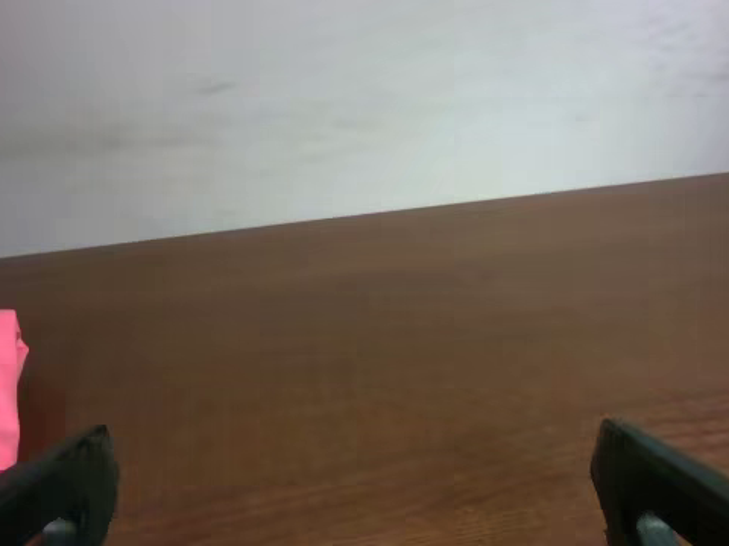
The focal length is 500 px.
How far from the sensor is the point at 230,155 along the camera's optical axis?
22.53 inches

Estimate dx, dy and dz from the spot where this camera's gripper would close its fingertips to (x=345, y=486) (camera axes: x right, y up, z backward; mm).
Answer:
(-9, -91, -192)

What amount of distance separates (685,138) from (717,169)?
0.083m

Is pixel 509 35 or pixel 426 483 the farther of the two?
pixel 509 35

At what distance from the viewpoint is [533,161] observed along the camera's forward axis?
648 millimetres

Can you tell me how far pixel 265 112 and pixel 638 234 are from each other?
1.451ft

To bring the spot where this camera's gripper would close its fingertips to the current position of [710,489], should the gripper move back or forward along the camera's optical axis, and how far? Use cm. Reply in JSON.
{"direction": "back", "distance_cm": 2.8}

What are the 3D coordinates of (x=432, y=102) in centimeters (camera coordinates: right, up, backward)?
(8.0, 20.3, -58.8)

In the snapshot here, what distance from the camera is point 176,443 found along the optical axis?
0.320 meters

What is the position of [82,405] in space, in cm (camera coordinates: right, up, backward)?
(-20.5, -9.7, -35.4)

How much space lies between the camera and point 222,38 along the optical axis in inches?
20.27

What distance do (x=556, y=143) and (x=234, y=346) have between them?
0.485m

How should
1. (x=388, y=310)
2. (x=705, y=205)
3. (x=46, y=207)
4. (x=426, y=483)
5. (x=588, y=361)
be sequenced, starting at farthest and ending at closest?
(x=705, y=205), (x=46, y=207), (x=388, y=310), (x=588, y=361), (x=426, y=483)

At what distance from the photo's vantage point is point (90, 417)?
1.125ft

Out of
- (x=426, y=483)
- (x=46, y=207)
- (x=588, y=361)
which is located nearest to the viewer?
(x=426, y=483)

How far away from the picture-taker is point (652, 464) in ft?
0.254

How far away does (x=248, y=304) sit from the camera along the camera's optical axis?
464 millimetres

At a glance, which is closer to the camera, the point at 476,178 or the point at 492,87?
the point at 492,87

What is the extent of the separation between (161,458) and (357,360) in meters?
0.154

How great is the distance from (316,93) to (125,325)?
32.1cm

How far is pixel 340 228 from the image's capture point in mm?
602

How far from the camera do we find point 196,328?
1.427 feet

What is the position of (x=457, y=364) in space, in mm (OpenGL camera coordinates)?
(71, -70, -376)

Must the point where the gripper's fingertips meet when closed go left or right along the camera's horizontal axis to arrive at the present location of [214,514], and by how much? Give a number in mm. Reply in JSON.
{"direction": "left", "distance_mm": 82}

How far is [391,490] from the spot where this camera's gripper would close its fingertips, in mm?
209

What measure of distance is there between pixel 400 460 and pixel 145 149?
447 millimetres
